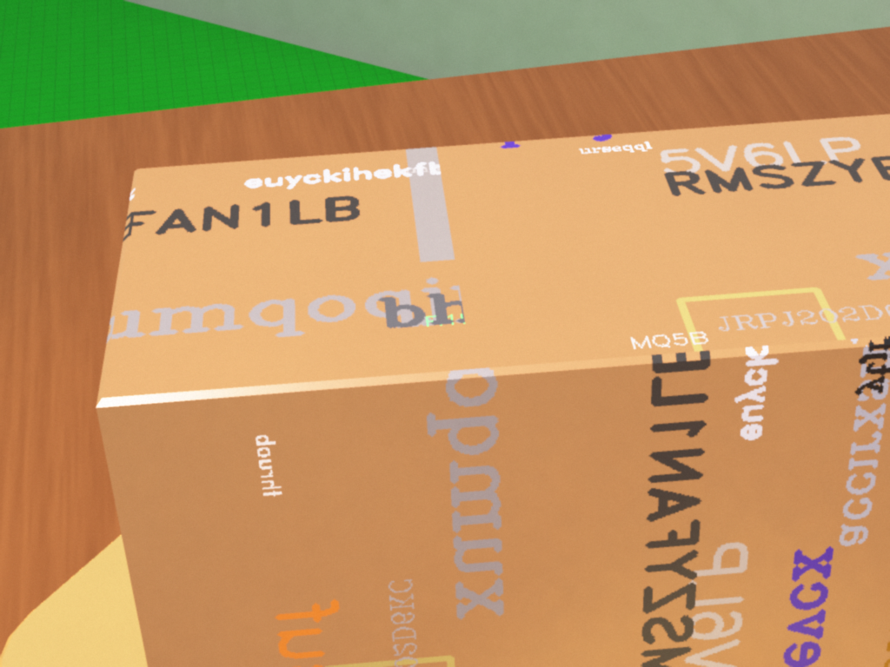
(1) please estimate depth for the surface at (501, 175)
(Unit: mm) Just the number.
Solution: 251
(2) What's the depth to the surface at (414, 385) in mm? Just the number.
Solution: 209
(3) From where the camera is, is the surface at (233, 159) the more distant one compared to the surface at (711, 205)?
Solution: yep
